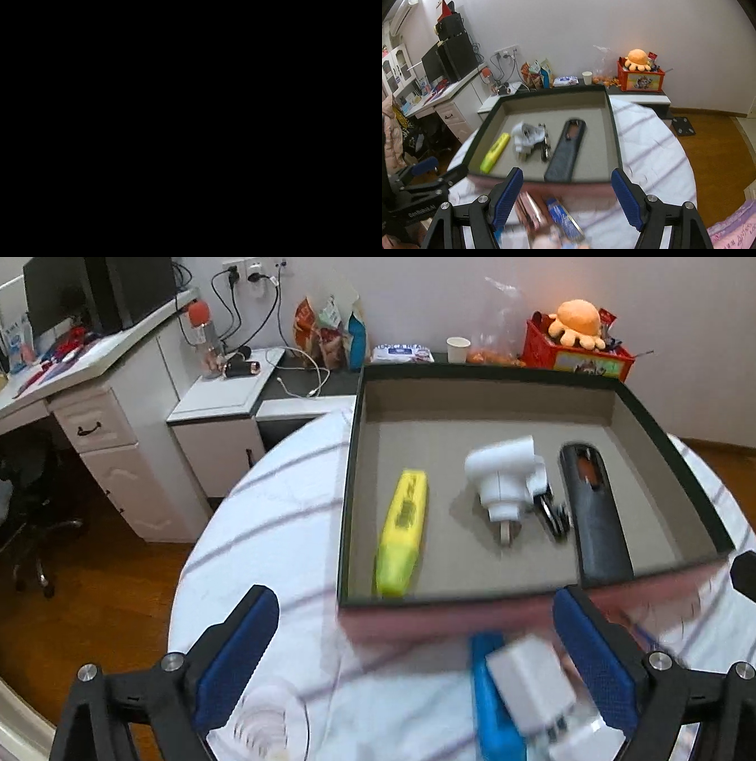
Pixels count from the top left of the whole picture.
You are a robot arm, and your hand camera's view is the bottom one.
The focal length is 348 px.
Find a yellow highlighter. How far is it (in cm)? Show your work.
Location: (402, 533)
Edge pixels: (381, 530), (423, 536)
Apparent span = sqrt((423 - 381)**2 + (536 - 530)**2) = 42 px
Real span ~ 2.8 cm
Distance = focal length * real span / apparent span = 348 * 2.8 / 42 = 23.2 cm
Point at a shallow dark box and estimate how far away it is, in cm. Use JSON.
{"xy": [458, 551], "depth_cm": 24.1}
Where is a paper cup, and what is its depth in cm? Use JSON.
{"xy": [458, 349], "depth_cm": 101.5}
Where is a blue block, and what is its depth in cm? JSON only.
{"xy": [497, 733], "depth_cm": 14.8}
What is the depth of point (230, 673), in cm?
7.1
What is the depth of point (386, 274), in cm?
93.2
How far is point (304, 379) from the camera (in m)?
0.993
